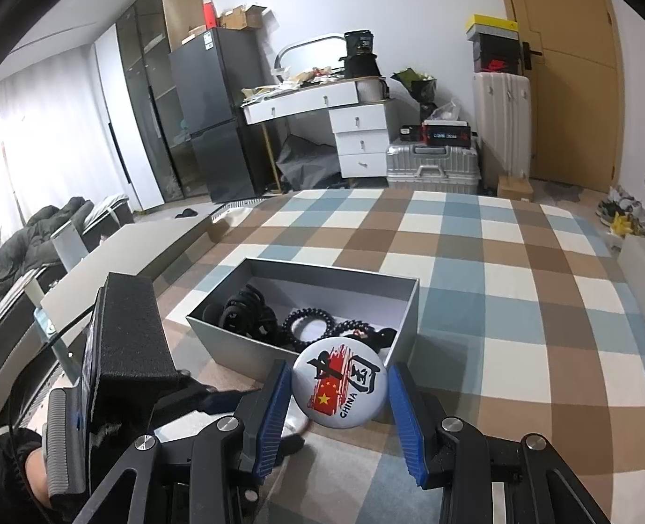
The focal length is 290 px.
<question>the depth at the box near [240, 338]?</question>
<answer>20.2 centimetres</answer>
<question>Guess how far the grey ledge near [146, 250] is from the lens.</question>
<answer>46.8 centimetres</answer>
<question>Point [366, 187] — depth?</question>
<answer>180.9 centimetres</answer>
<question>How far off is point [343, 46] from whoever took this picture?</question>
<answer>159.5 centimetres</answer>
<question>How far off is point [480, 483] from whoever took this picture?</question>
<answer>4.4 centimetres</answer>
